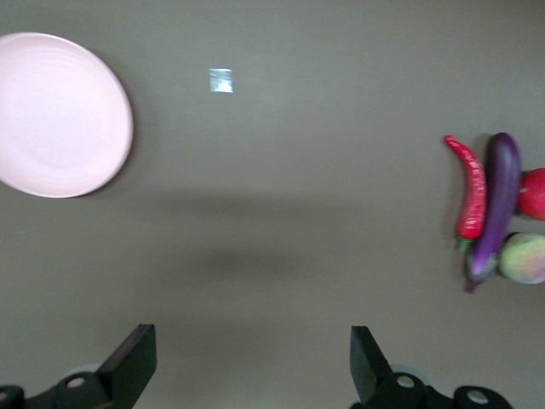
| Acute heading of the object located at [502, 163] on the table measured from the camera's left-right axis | 86° |
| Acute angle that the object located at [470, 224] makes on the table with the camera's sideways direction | 77° |
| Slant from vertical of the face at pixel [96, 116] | 89° |
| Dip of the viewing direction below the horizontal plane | 78° |
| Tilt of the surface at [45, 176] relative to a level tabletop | 22° |
